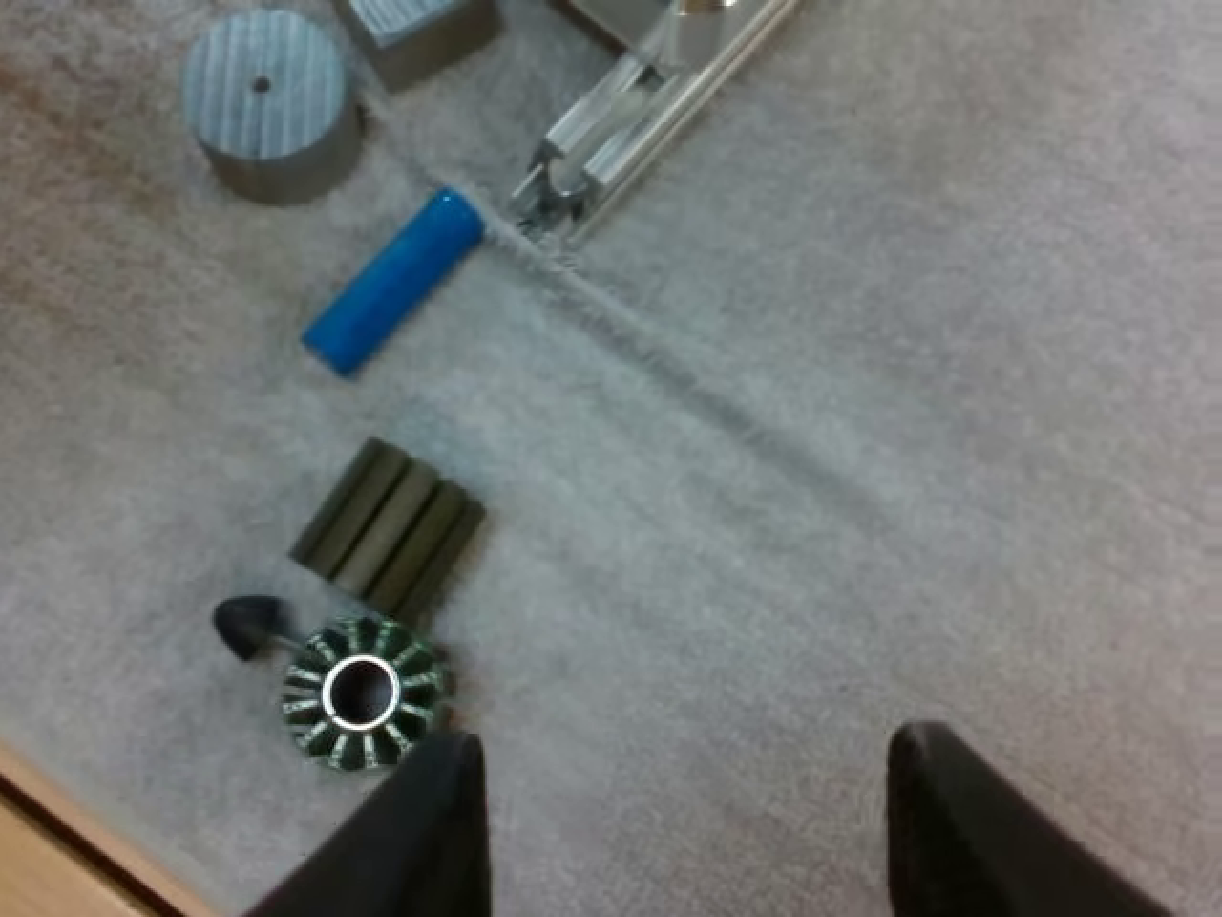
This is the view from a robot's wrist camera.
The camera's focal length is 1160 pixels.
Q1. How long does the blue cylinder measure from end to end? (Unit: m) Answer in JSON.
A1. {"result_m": 0.065}

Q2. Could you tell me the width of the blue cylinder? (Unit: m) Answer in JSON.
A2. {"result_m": 0.019}

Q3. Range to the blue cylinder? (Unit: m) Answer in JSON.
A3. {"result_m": 0.353}

